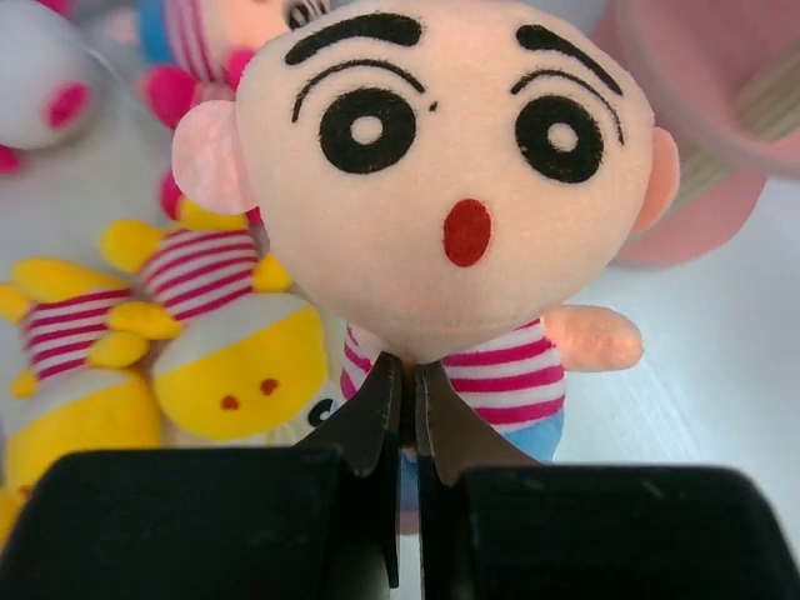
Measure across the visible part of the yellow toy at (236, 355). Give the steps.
Actual span ≈ 16.2 cm
Edge pixels: (161, 230), (279, 426)
Apparent span = sqrt((279 - 161)^2 + (426 - 230)^2) = 229 px
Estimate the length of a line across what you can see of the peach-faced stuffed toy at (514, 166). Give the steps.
Actual span ≈ 9.4 cm
Edge pixels: (334, 310), (628, 75)
Apparent span = sqrt((628 - 334)^2 + (310 - 75)^2) = 376 px
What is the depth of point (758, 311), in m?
0.391
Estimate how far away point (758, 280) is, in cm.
39.5
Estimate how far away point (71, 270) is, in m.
0.338
